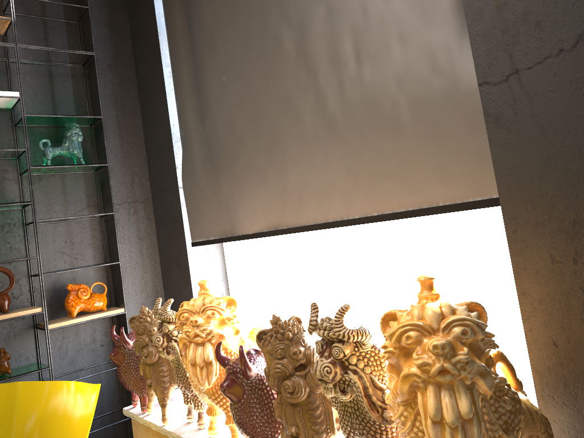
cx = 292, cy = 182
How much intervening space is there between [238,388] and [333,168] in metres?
1.01

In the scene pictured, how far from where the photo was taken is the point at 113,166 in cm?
358

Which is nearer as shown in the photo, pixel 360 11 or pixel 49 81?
pixel 360 11

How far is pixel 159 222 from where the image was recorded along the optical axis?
3.65m

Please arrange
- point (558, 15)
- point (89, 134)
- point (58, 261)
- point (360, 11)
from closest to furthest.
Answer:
point (558, 15)
point (360, 11)
point (58, 261)
point (89, 134)

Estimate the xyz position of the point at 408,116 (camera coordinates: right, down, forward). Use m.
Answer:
(0.44, -0.25, 1.92)

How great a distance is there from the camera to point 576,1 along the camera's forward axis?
126cm

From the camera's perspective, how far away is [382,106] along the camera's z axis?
6.61 ft

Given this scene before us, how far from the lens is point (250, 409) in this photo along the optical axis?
1.70m

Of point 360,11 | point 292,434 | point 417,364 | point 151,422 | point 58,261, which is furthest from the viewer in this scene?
point 58,261

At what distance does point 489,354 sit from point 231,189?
1906 millimetres

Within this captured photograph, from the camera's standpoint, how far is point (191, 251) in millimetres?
3375

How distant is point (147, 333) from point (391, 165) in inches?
53.8

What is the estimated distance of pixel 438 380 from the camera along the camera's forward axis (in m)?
1.06

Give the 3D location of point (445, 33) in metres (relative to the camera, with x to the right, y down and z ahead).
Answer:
(0.54, -0.53, 1.79)

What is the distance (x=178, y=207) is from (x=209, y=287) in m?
0.58

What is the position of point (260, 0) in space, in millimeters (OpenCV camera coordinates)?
(-163, -937, 2595)

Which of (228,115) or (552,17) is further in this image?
(228,115)

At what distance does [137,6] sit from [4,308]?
2239 mm

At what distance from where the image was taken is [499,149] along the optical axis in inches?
56.6

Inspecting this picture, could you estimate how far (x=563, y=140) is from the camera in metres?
1.30

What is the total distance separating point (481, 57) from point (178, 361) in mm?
1730

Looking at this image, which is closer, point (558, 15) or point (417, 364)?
point (417, 364)
